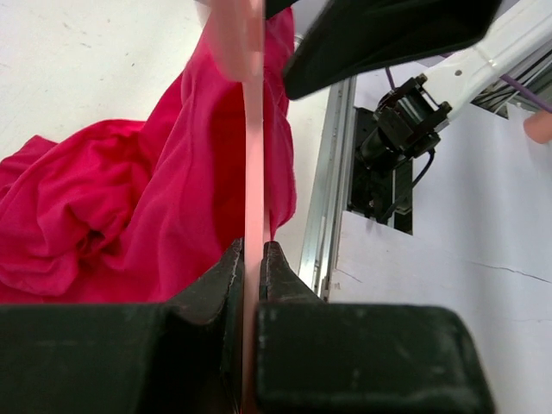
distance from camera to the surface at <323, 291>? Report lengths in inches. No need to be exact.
Depth: 17 in.
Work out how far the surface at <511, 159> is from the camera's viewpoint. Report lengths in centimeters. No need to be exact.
The camera is 66 cm from the surface at <511, 159>.
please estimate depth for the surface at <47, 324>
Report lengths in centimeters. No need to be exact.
3 cm from the camera.
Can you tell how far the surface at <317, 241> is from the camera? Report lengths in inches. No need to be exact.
That's 18 in.
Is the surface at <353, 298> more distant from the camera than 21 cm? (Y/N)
Y
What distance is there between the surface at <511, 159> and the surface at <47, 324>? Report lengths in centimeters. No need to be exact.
My estimate is 81 cm.
